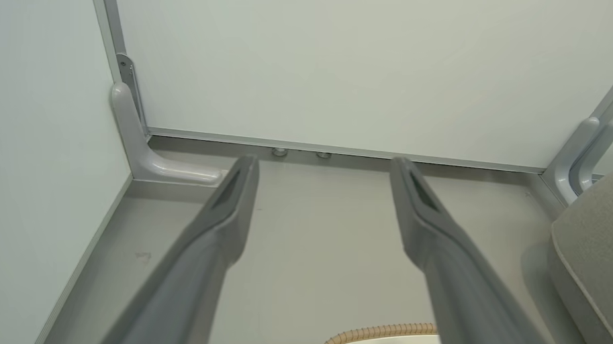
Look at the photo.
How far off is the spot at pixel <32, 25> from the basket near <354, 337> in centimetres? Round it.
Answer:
Measured point to point, the basket near <354, 337> and the spot at pixel <32, 25> are 46 cm apart.
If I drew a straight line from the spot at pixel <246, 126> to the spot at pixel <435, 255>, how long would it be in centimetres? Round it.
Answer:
The Euclidean distance from the spot at pixel <246, 126> to the spot at pixel <435, 255> measures 63 cm.
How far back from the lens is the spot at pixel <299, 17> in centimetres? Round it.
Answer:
The depth of the spot at pixel <299, 17> is 52 cm.
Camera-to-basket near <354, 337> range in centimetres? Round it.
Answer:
The basket near <354, 337> has a depth from the camera of 37 cm.
